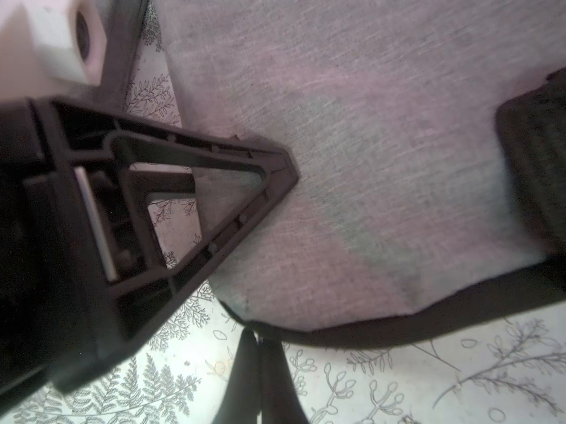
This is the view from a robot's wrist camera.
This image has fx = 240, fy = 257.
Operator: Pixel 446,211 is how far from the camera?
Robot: 9.7 cm
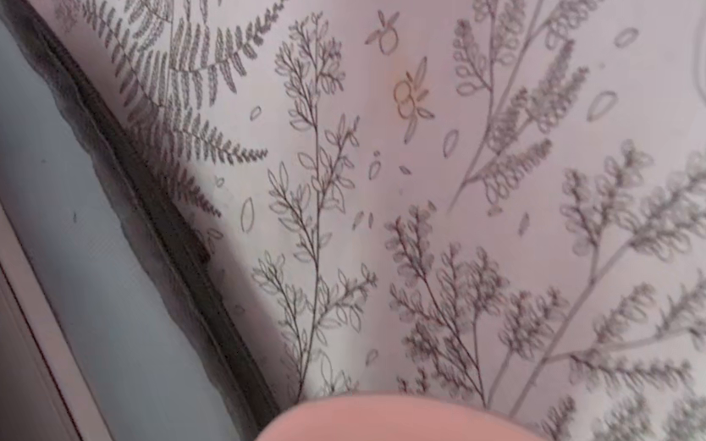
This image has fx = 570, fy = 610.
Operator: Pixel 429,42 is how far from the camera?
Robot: 15.1 cm
